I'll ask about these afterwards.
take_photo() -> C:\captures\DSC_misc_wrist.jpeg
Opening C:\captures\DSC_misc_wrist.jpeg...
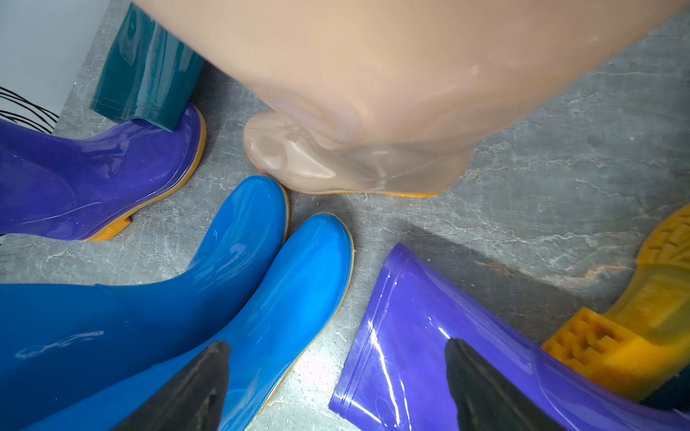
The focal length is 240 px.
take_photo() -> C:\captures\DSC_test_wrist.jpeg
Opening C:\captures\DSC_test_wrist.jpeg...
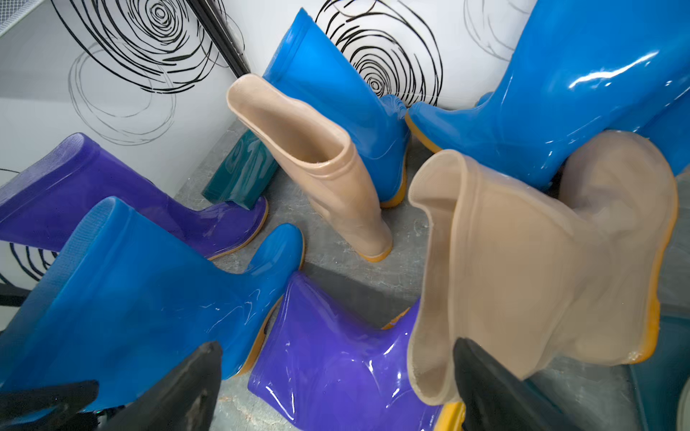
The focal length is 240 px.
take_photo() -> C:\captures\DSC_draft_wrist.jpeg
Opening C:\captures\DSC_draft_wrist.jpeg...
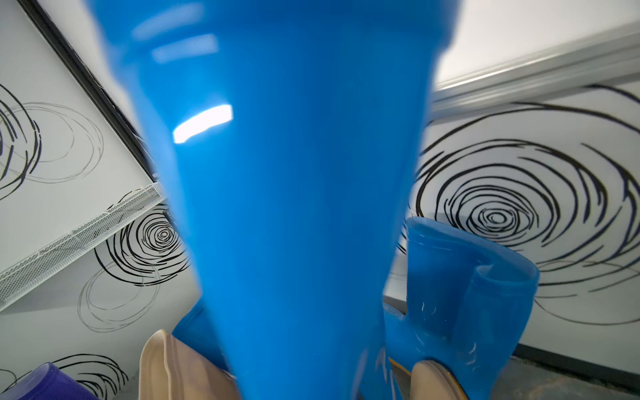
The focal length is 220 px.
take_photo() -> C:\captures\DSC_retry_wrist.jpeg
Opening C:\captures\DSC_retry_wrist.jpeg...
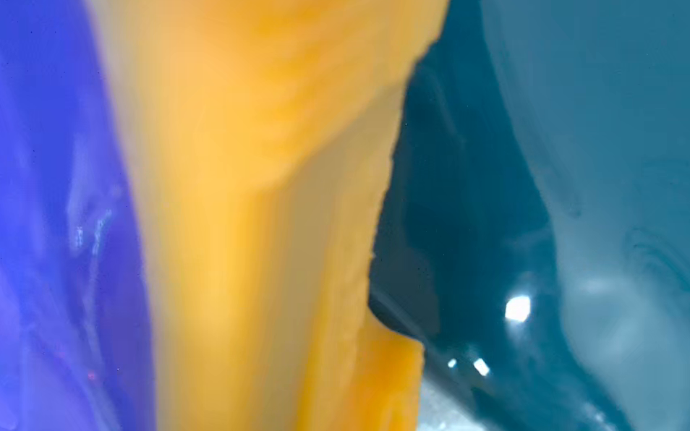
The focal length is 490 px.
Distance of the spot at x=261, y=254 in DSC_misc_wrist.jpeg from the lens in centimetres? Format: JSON {"answer_cm": 25.7}
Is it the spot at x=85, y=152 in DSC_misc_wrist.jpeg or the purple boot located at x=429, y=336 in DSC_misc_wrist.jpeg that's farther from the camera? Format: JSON {"answer": "spot at x=85, y=152 in DSC_misc_wrist.jpeg"}
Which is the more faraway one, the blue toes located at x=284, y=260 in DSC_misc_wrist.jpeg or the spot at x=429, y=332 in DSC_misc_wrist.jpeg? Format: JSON {"answer": "blue toes located at x=284, y=260 in DSC_misc_wrist.jpeg"}
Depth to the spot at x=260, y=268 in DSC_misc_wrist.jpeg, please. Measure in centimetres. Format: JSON {"answer_cm": 25.7}
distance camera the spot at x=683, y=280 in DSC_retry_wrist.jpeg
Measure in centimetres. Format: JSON {"answer_cm": 13.8}
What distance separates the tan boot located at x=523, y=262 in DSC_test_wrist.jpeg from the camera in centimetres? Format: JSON {"answer_cm": 17.0}
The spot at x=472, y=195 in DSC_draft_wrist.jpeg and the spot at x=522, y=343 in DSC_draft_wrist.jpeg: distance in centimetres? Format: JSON {"answer_cm": 28.4}
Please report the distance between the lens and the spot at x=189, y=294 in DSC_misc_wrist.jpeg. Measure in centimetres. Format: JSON {"answer_cm": 22.3}
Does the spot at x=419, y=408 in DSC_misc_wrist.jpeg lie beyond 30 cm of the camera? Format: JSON {"answer": false}
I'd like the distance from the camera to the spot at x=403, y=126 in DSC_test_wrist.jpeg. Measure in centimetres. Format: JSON {"answer_cm": 43.2}
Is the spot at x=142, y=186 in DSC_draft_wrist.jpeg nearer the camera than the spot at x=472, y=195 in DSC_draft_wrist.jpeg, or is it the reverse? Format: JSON {"answer": "spot at x=472, y=195 in DSC_draft_wrist.jpeg"}
